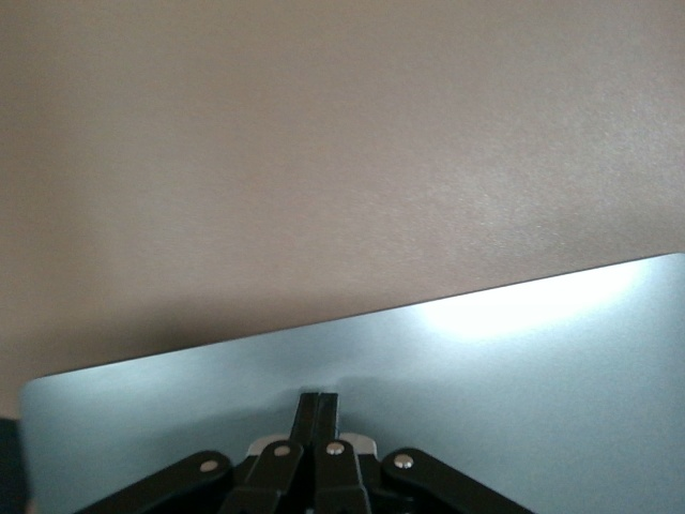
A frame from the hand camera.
Give the 3D distance separating the spot at (x=198, y=424) and the spot at (x=279, y=211). Answer in millimetres. Digits only. 102
Give the 3D distance separating the spot at (x=554, y=284) and the spot at (x=291, y=84). Answer in millimetres. Digits only. 150
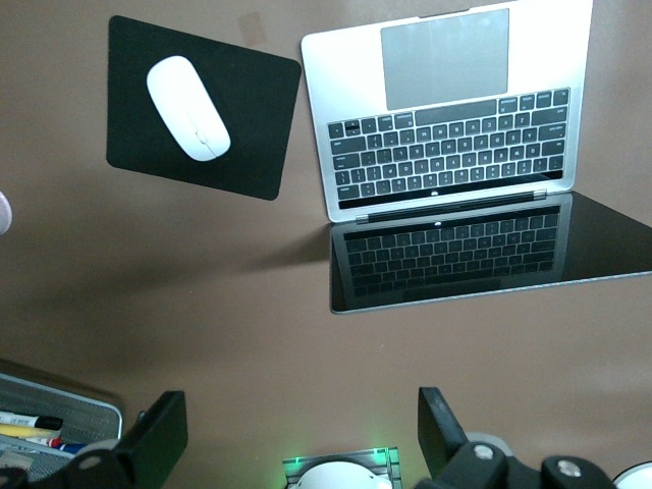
Give the 3D distance separating the spot at (x=238, y=83) and the spot at (x=278, y=217). Answer in millimetres. Digits only. 161
Give the 3D distance separating the spot at (x=433, y=233) and the spot at (x=567, y=320). Answer in millimetres. Digits only. 286
